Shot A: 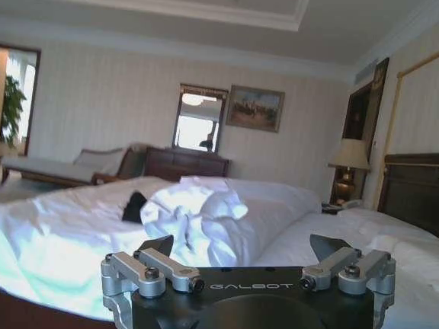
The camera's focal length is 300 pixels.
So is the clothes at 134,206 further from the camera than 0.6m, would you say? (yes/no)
yes
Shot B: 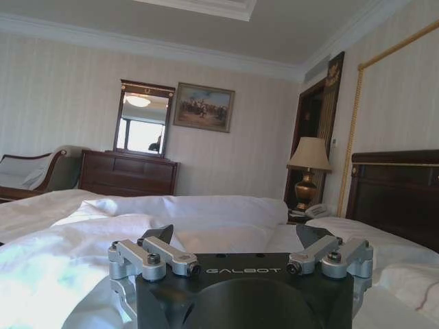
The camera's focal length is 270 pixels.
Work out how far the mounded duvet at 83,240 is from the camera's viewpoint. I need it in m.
0.36
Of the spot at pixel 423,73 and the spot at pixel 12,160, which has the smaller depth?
spot at pixel 423,73
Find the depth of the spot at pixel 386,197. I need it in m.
1.75
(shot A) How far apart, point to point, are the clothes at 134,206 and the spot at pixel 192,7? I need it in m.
2.97
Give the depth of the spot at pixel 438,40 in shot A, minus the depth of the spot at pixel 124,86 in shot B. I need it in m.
-1.33
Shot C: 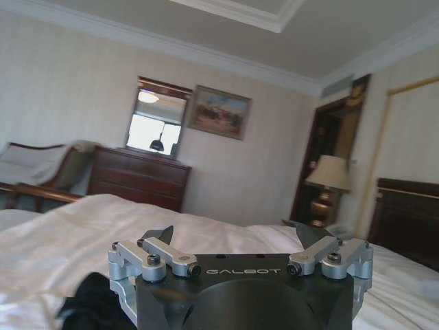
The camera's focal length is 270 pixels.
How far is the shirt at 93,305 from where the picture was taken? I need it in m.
0.53
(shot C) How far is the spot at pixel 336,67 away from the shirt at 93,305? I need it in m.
3.57
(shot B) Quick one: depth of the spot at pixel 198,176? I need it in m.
3.78
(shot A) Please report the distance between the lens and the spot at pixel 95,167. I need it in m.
4.44
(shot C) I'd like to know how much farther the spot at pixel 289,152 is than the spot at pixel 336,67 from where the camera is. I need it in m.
0.58
